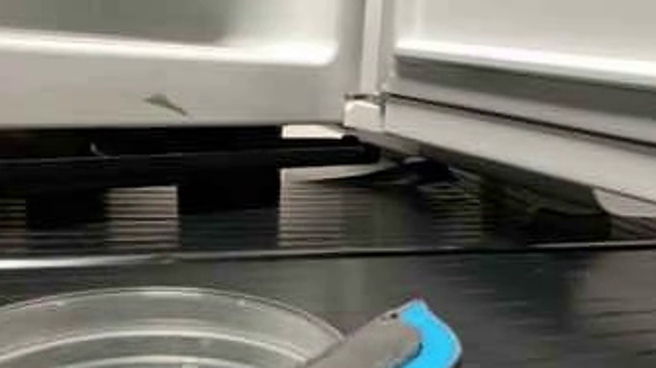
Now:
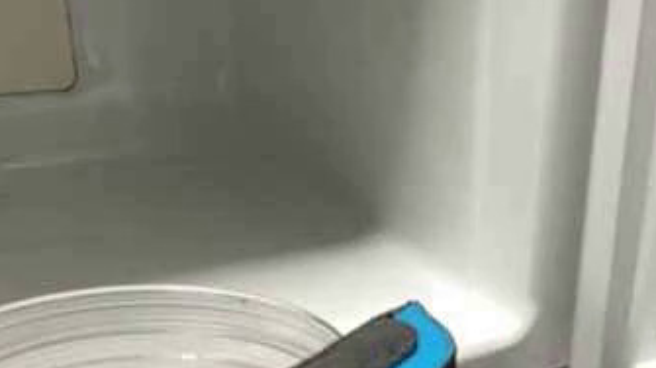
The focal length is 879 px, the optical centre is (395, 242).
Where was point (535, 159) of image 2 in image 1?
out of view
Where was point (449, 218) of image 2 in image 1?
[279, 5]
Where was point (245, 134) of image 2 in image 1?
[109, 4]
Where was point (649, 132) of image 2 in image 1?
out of view
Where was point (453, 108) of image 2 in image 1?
out of view
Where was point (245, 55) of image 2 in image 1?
out of view
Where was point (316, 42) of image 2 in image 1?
out of view
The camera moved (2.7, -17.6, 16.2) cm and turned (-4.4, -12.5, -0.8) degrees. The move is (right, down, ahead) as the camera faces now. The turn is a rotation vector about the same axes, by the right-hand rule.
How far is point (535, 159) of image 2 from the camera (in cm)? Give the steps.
In image 1: out of view, so can't triangulate
Depth: about 31.0 cm
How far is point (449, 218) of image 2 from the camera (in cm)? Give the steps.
In image 1: (279, 5)
Lens distortion: small
Corrected for the turn = (279, 5) rotated by (4.4, 12.5, 0.8) degrees = (475, -68)
Parallax in y = -68 - 218 = -286 px
Pixels from centre = -68 - 242 = -310 px
Depth = (focal length * move down - pixels from centre * move ahead) / parallax = (879 * (-17.6) - (-310) * 16.2) / (-286) = (-15470.4 - (-5022)) / (-286) = -10448.4 / (-286) = 36.5 cm
